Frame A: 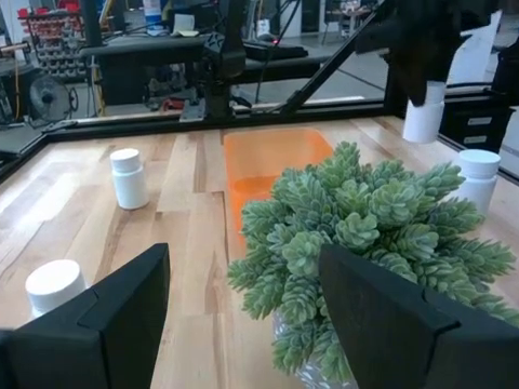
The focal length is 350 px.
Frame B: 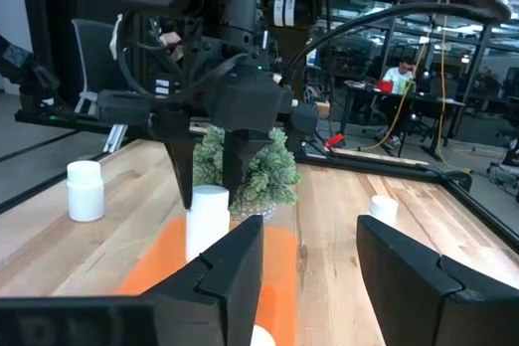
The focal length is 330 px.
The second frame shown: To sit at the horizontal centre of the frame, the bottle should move right.
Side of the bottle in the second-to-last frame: left.
